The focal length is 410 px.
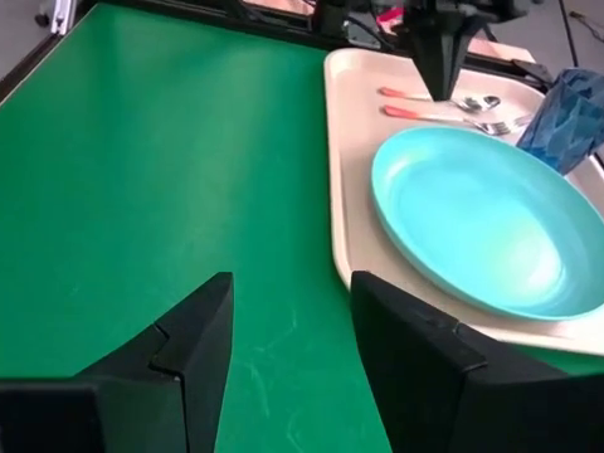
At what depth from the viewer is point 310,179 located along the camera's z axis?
0.443 meters

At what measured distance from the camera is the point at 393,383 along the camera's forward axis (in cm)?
8.4

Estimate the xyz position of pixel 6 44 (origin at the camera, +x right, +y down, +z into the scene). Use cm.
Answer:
(-152.2, -94.1, 196.0)

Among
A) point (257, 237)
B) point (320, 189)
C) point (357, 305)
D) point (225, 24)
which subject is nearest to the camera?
point (357, 305)

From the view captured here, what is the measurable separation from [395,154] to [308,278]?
198 mm

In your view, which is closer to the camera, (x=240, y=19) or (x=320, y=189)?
(x=320, y=189)

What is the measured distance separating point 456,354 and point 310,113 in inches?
19.06

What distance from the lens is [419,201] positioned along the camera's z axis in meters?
0.449

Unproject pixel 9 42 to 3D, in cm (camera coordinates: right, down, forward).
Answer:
(-152.3, -96.3, 197.9)

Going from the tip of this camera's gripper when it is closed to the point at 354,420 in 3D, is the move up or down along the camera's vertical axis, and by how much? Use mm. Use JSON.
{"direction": "down", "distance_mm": 118}

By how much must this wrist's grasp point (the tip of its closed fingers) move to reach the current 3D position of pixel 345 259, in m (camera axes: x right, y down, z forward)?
(0.036, 0.011, 0.245)

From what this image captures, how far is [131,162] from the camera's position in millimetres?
400

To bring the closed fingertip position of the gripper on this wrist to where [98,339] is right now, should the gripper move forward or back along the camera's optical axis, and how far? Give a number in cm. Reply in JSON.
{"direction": "forward", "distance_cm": 17.3}

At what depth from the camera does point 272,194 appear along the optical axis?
0.415 metres

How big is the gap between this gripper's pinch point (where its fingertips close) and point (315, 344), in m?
0.224

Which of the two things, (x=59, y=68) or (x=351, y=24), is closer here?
(x=59, y=68)

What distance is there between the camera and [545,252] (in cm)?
44.2

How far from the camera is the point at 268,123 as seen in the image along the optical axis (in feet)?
1.609

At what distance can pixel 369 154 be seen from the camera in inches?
19.52

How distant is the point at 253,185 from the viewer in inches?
16.41

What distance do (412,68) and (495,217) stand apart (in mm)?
288

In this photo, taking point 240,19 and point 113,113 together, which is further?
point 240,19

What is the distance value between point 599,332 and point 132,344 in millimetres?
450

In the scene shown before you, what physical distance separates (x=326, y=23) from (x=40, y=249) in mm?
515

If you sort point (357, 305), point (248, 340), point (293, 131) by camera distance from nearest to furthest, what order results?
point (357, 305) < point (248, 340) < point (293, 131)

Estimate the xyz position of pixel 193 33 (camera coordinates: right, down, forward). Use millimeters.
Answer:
(-161, -286, 591)

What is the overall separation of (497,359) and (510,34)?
3.701 metres
